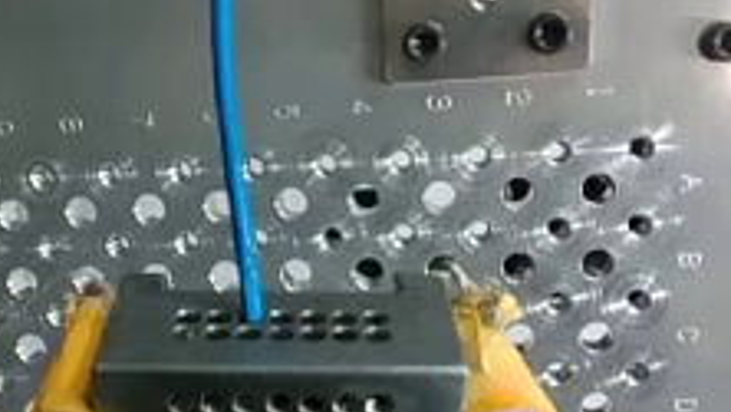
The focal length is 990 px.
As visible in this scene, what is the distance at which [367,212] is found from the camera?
275 mm

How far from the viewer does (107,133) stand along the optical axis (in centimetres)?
27.4

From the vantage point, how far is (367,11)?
26.8 cm

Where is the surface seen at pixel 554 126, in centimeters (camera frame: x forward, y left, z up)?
(27.7, -5.1, 2.1)

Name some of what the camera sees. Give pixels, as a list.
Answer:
- grey connector (271,351)
- blue cable (232,60)

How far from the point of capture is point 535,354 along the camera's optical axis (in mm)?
288

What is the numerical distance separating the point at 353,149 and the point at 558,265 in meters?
0.066

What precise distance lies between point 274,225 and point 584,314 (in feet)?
0.301

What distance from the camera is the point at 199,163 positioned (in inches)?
10.79

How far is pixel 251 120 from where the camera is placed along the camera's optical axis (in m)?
0.272

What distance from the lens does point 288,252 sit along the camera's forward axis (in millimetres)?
278

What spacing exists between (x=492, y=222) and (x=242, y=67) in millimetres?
82

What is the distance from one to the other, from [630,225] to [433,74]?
72mm

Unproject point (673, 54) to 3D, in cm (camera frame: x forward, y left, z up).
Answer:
(27.4, -8.1, 3.9)

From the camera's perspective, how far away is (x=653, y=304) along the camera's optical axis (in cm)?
28.6
